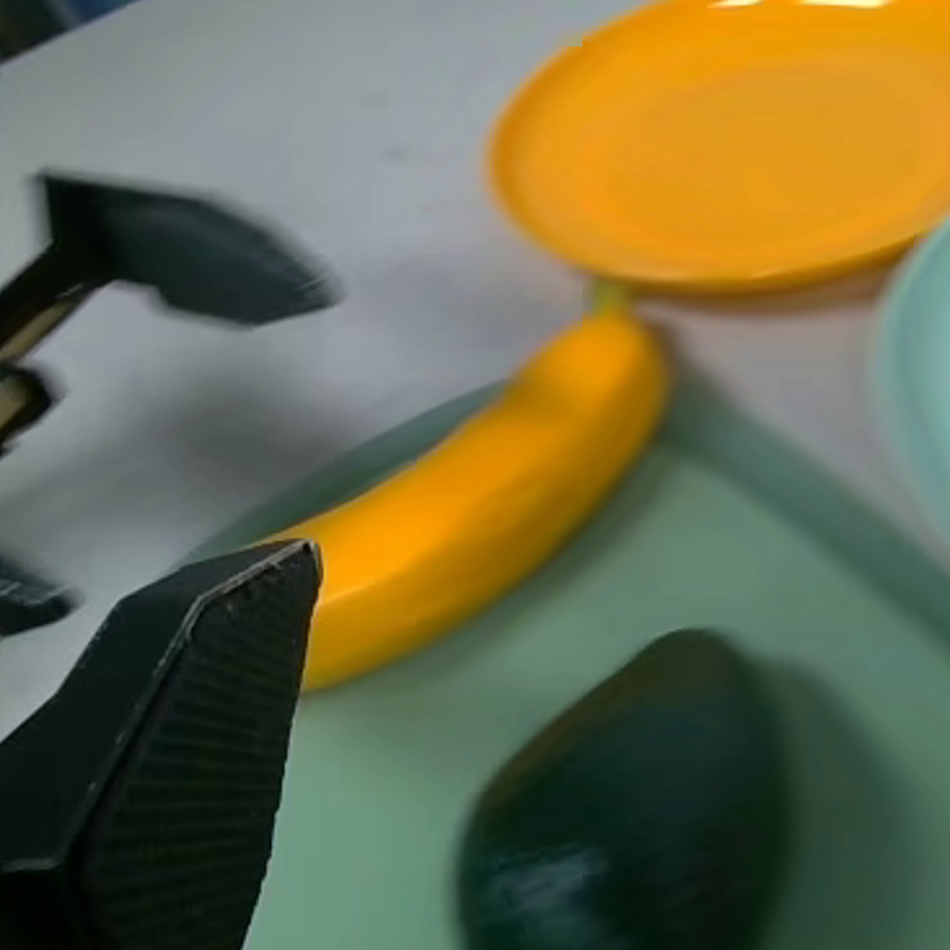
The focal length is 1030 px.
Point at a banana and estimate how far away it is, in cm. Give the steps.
Pixel: (454, 529)
Opposite edges: (437, 449), (527, 576)
Size in pixels = sqrt((527 - 437)**2 + (576 - 449)**2) = 156 px
Real size ~ 3.8 cm
Depth = focal length * real size / size in pixels = 1030 * 3.8 / 156 = 25.1 cm
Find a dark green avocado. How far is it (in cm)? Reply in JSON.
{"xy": [619, 865], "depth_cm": 15.8}
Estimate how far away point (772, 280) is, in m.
0.300
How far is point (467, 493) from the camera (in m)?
0.241
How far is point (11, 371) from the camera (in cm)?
21.1
